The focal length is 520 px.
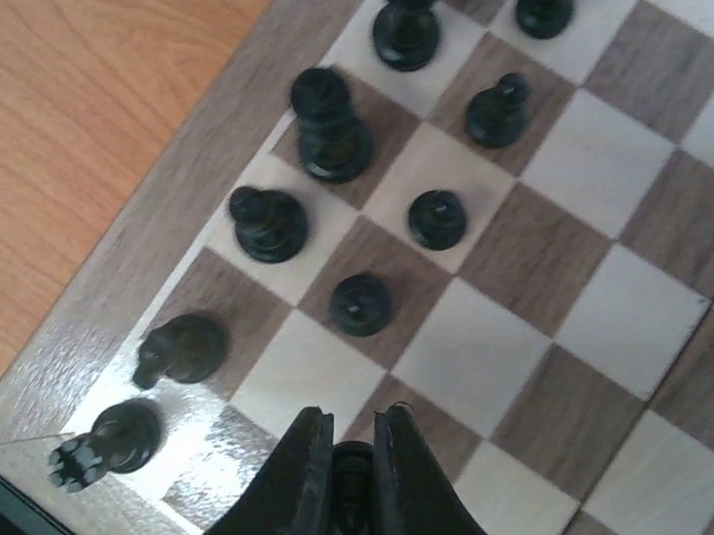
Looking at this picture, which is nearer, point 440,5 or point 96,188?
point 440,5

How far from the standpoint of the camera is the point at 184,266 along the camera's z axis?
13.9 cm

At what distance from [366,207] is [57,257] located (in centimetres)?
10.4

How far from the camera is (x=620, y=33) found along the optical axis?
13.9 centimetres

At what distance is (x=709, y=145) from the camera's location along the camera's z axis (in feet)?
0.446

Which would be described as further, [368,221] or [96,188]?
[96,188]

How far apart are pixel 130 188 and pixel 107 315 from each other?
48mm

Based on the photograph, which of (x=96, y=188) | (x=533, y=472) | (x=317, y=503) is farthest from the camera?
(x=96, y=188)

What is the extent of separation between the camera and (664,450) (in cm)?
13.2

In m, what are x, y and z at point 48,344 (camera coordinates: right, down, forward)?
(-0.084, 0.021, 0.139)

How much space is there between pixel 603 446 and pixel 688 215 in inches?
2.52

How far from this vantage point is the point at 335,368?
0.446 ft

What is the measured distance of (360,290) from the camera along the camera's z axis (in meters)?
0.118

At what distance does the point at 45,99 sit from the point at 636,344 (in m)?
0.194

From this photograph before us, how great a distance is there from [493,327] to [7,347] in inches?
5.94

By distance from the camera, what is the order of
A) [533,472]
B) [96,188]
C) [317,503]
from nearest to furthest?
[317,503] → [533,472] → [96,188]

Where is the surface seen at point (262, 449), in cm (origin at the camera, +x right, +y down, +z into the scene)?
(-2.4, 4.7, 13.5)

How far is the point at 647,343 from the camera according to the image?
133 millimetres

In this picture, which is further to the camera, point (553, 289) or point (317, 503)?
point (553, 289)

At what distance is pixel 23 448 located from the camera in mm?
138

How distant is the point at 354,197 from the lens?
139 mm

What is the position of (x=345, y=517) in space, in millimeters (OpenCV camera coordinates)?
(-2, 40, 83)
